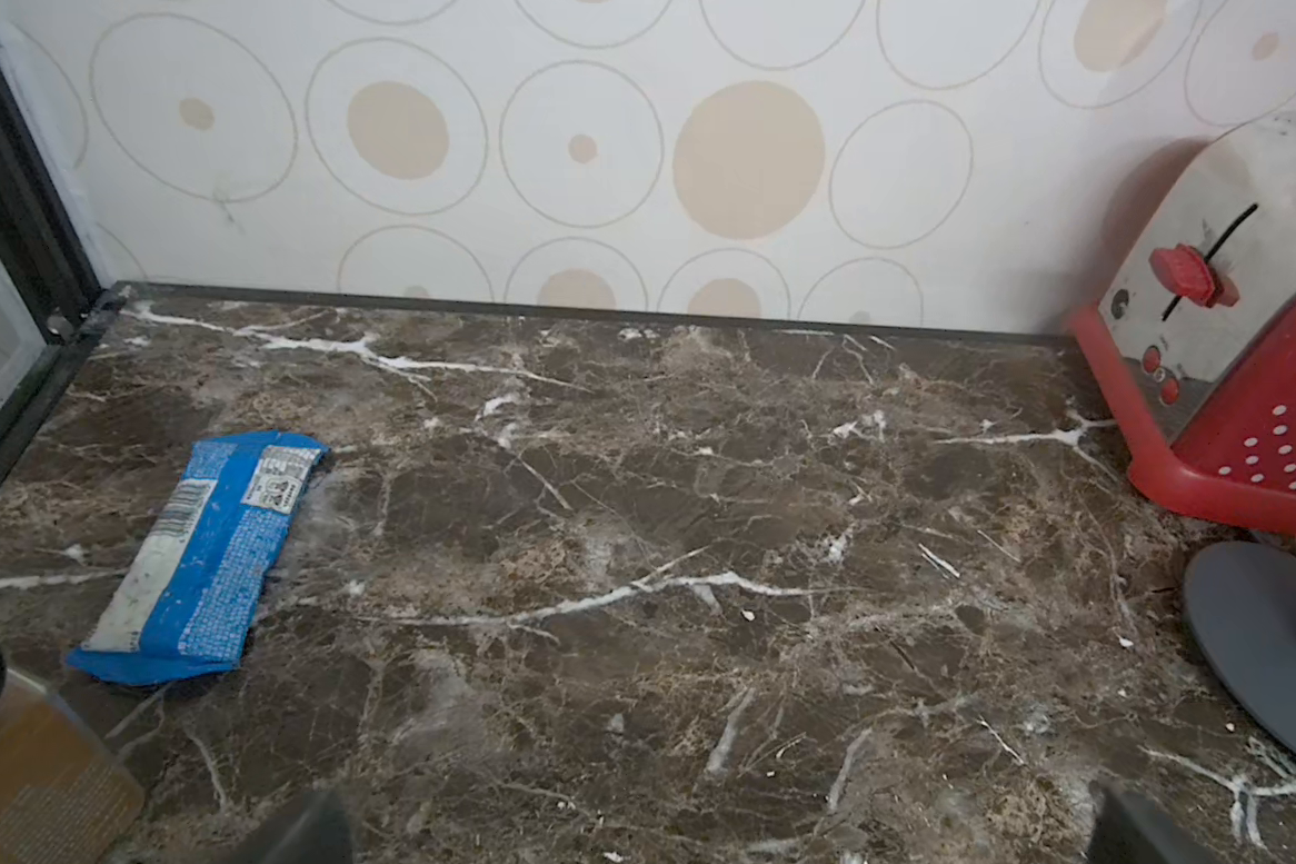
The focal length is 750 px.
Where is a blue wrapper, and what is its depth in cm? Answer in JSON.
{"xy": [176, 619], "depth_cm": 31.3}
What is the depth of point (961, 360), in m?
0.551
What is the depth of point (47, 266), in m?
0.451
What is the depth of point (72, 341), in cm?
44.9
